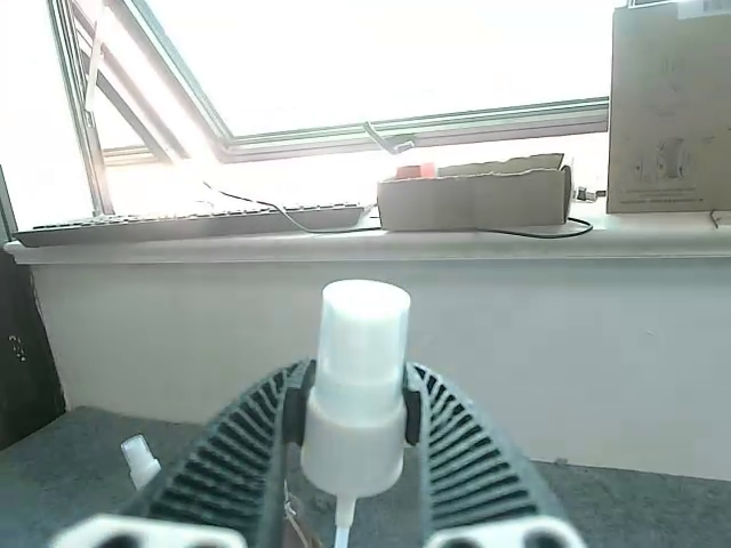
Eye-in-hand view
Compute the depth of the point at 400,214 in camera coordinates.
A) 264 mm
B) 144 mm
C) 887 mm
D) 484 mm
D)

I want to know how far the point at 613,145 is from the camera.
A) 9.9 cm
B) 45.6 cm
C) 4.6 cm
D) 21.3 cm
B)

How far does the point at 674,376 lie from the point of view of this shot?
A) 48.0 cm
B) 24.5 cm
A)

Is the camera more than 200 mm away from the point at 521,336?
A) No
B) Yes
B)

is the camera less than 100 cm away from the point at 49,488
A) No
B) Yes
B)

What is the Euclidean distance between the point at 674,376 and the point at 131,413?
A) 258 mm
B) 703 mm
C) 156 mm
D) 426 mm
B)

